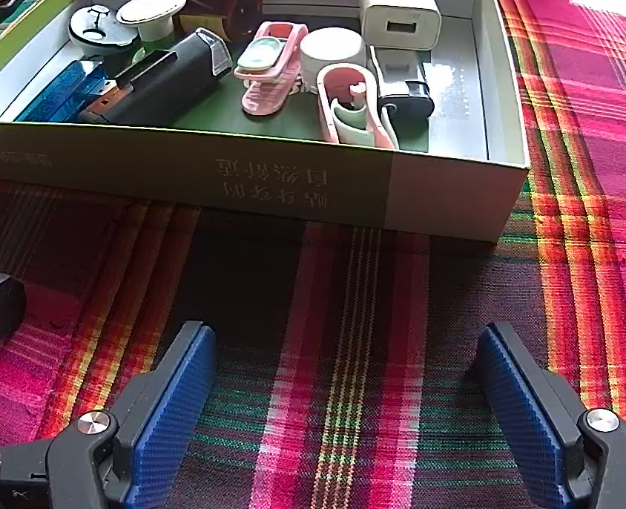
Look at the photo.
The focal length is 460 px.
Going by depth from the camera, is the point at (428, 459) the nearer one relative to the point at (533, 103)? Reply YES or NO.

YES

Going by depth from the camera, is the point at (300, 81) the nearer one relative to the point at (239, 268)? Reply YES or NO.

NO

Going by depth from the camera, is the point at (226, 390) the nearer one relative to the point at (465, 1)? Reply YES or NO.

YES

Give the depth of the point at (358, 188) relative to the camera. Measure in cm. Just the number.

13.0

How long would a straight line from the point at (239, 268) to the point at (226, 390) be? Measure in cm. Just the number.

3.9

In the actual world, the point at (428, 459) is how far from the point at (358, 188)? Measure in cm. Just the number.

7.8

